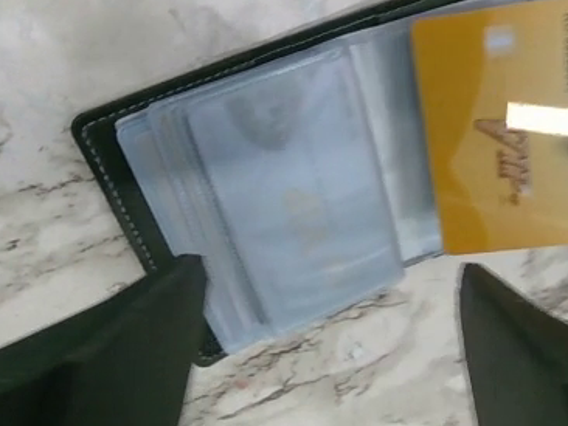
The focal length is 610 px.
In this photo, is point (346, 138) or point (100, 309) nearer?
point (100, 309)

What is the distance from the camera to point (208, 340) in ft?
0.737

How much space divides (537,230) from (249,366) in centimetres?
12.4

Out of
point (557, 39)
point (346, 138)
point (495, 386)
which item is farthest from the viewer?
point (346, 138)

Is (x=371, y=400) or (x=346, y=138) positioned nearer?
(x=346, y=138)

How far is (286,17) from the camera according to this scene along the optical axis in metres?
0.191

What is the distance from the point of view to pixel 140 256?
0.204m

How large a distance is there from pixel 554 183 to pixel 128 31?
14.2 centimetres

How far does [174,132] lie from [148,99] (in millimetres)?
13

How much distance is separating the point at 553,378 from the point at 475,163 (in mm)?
132

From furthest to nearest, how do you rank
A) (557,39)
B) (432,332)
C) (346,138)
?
(432,332), (346,138), (557,39)

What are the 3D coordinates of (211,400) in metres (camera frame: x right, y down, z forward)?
(-0.028, 0.075, 0.249)

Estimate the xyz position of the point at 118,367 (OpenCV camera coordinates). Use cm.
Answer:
(-2.6, 2.5, 10.0)

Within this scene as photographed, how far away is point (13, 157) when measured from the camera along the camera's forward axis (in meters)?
0.187

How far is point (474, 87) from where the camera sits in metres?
0.187

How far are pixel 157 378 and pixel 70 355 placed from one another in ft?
0.106

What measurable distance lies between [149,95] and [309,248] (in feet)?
0.242

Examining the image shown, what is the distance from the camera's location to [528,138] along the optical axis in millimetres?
190

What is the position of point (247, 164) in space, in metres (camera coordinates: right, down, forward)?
(-0.011, -0.015, 0.195)

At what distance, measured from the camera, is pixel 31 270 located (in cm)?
20.3

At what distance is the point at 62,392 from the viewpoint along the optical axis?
8.2cm

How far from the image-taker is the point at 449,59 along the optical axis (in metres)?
0.185

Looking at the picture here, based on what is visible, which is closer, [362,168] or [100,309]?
[100,309]
